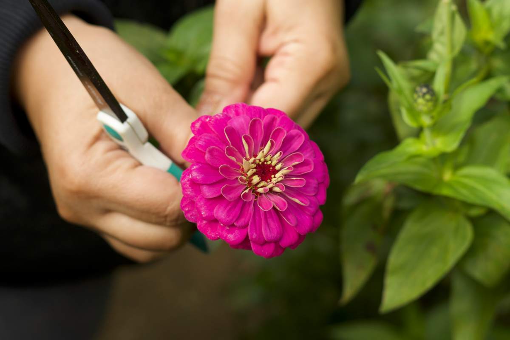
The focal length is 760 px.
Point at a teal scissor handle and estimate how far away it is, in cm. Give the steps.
Position in the image: (143, 152)
Edge pixels: (103, 111), (207, 252)
Size in the image = √((207 − 103)² + (252 − 111)²) = 175 px
Physical size ≈ 8.7 cm
Distance = focal length × physical size ÷ size in the image = 760 × 8.7 ÷ 175 = 37.8 cm
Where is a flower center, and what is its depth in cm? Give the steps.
Position in the image: (263, 171)
Edge pixels: (245, 191), (281, 153)
Size in the image = √((281 − 245)² + (191 − 153)²) = 52 px
Physical size ≈ 2.4 cm
Distance = focal length × physical size ÷ size in the image = 760 × 2.4 ÷ 52 = 35.1 cm
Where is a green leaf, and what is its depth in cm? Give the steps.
Position in the image: (424, 252)
Edge pixels: (381, 311), (454, 210)
Size in the image = √((454 − 381)² + (311 − 210)²) = 125 px
Physical size ≈ 7.1 cm
Distance = focal length × physical size ÷ size in the image = 760 × 7.1 ÷ 125 = 43.2 cm
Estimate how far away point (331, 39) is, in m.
0.438
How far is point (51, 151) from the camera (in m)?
0.389
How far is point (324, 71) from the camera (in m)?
0.438
